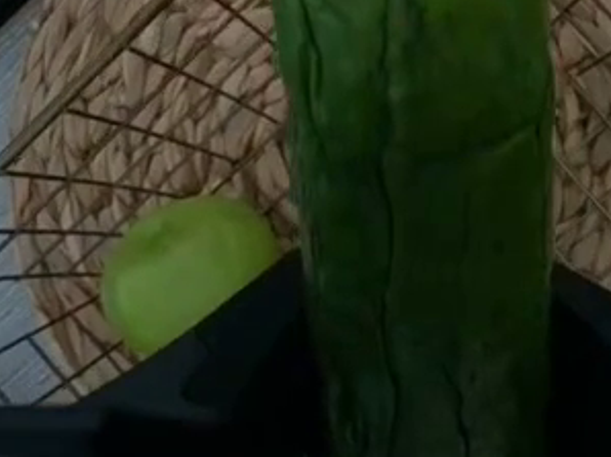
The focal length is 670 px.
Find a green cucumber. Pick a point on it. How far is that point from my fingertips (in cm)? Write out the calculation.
Where the fingertips would meet: at (424, 288), depth ≈ 11.0 cm
Green cucumber: at (409, 105), depth ≈ 7.0 cm
Ahead = object depth - fingertip depth = 7.0 - 11.0 = -4.0 cm
Right of the fingertips ≈ -0.5 cm
Down from the fingertips ≈ -2.6 cm
Straight-line distance = √(ahead² + right² + down²) = √((-4.0)² + (-0.5)² + (-2.6)²) = 4.8 cm
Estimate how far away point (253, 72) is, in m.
0.326
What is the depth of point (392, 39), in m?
0.068
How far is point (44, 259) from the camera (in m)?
0.343
